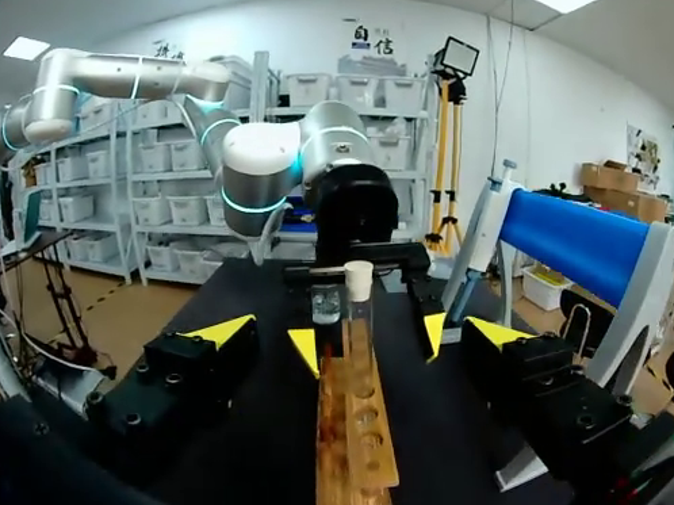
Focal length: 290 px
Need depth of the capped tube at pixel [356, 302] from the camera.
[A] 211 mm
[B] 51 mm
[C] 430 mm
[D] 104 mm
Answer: [A] 211 mm
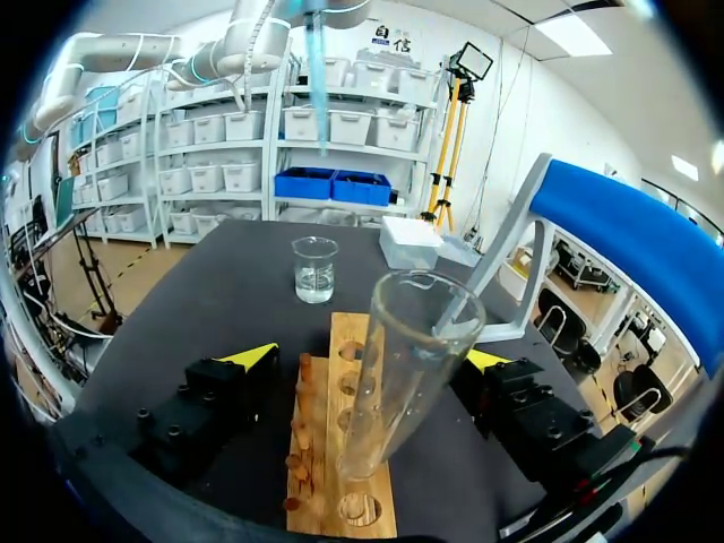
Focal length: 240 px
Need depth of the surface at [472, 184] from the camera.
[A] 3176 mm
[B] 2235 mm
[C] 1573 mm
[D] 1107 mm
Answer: [B] 2235 mm
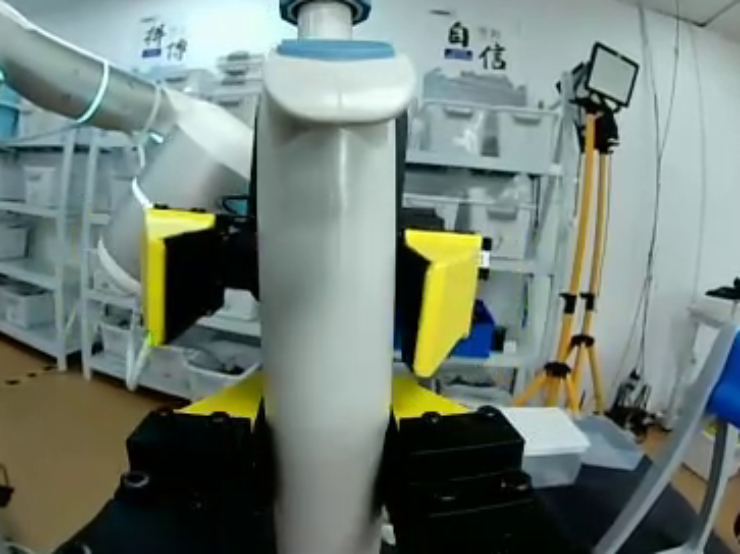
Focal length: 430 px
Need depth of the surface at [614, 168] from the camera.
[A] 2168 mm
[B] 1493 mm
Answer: [A] 2168 mm
